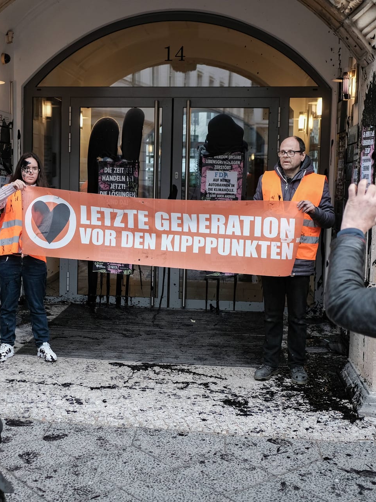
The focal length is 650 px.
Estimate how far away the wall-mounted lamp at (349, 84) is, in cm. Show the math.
Endpoints: (349, 71), (349, 99)
True size ~ 28.6 cm
Size in the image = 99 - 71 = 28 px
Depth = focal length * true size / size in the image = 650 * 28.6 / 28 = 663.9 cm
